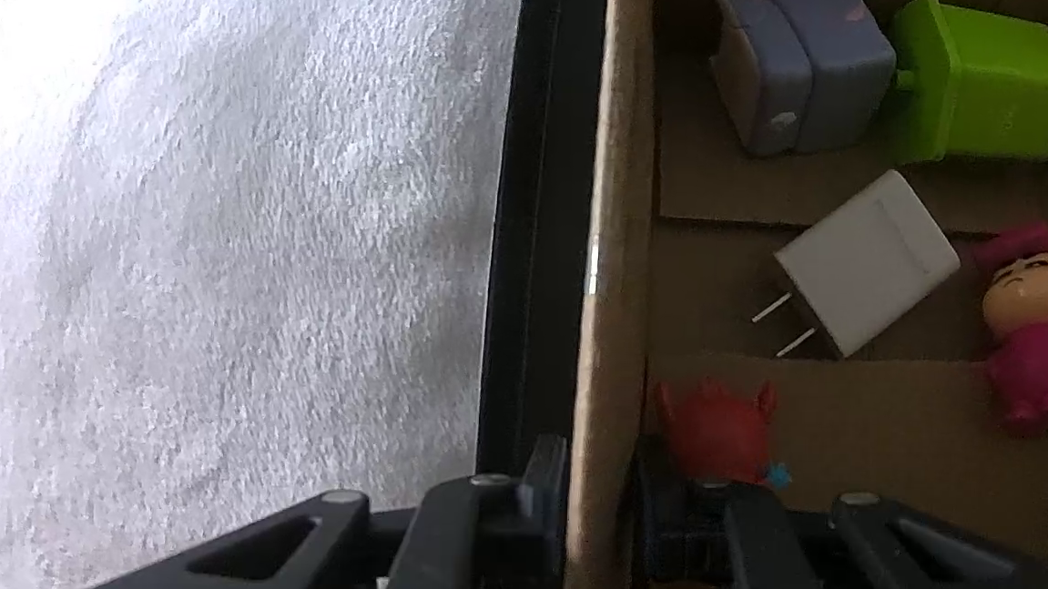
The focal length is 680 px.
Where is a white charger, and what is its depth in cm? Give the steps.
Location: (865, 265)
Endpoints: (811, 227), (885, 328)
Span in pixels = √((885 - 811)² + (328 - 227)²) = 125 px
Physical span ≈ 3.3 cm
Depth = focal length × physical span / span in pixels = 680 × 3.3 / 125 = 18.0 cm
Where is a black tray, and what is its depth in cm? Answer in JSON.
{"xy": [524, 192], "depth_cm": 19.3}
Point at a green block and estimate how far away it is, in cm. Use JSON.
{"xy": [988, 83], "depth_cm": 15.4}
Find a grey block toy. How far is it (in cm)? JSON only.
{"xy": [797, 65], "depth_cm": 16.6}
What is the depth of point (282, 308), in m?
0.21
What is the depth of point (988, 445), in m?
0.16
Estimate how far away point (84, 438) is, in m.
0.20
